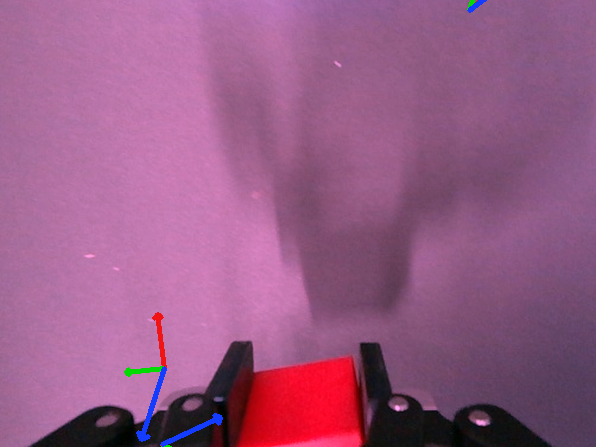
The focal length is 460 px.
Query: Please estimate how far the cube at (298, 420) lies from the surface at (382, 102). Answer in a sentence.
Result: The surface at (382, 102) lies at a distance from the cube at (298, 420) of about 11.3 centimeters.
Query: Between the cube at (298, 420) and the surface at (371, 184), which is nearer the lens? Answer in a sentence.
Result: Of the cube at (298, 420) and the surface at (371, 184), the one nearer the lens is the cube at (298, 420).
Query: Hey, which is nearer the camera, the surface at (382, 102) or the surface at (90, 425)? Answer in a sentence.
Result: Between the surface at (90, 425) and the surface at (382, 102), the nearer to the camera turns out to be the surface at (90, 425).
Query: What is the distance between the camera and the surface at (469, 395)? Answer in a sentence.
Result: The surface at (469, 395) sits 21.3 centimeters from the camera.
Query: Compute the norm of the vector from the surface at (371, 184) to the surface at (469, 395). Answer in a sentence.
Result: A straight line from the surface at (371, 184) to the surface at (469, 395) would be 11.4 centimeters long.
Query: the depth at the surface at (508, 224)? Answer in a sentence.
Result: In camera coordinates, the surface at (508, 224) has a depth of 18.1 centimeters.
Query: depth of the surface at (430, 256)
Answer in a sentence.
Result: The image puts the surface at (430, 256) at a depth of 19.0 centimeters.
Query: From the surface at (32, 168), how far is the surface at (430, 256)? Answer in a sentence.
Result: The straight-line distance between the surface at (32, 168) and the surface at (430, 256) is 16.9 centimeters.
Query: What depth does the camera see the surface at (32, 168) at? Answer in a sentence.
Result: The distance between the camera and the surface at (32, 168) comes out to 19.5 centimeters.
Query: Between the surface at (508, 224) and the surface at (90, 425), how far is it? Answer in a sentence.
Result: Measured point to point, the surface at (90, 425) and the surface at (508, 224) are 15.8 centimeters apart.
